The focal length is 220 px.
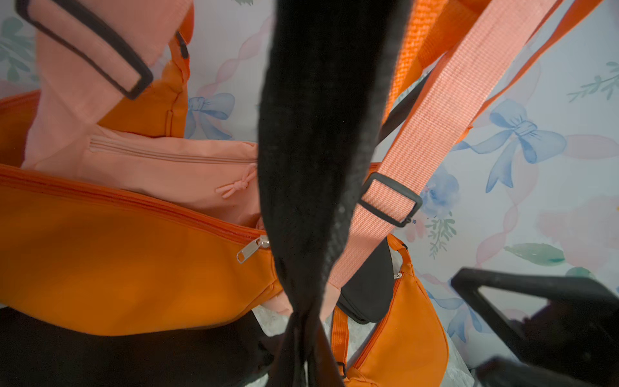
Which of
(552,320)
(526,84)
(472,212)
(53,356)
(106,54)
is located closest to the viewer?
(106,54)

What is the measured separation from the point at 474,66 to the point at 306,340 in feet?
0.546

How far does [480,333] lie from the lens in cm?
56.2

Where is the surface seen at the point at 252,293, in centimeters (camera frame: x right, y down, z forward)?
(-5.2, 9.0, 21.6)

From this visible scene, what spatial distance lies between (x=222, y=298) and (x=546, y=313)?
10.09 inches

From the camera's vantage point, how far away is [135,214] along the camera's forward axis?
211mm

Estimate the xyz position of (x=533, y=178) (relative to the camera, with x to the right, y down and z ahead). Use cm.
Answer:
(48.6, -3.8, 46.1)

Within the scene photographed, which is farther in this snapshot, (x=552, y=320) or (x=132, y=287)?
(x=132, y=287)

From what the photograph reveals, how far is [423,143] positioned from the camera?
154 mm

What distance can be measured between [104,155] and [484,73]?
327 mm

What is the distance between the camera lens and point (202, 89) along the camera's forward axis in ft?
1.280

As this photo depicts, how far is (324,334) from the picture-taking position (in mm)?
77

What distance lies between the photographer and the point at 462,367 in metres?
0.533

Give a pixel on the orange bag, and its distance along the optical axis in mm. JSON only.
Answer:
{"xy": [117, 267], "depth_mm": 196}

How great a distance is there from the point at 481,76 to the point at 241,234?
0.218 m

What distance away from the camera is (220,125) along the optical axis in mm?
473

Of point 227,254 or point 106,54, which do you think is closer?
point 106,54

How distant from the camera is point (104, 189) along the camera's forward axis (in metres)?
0.198
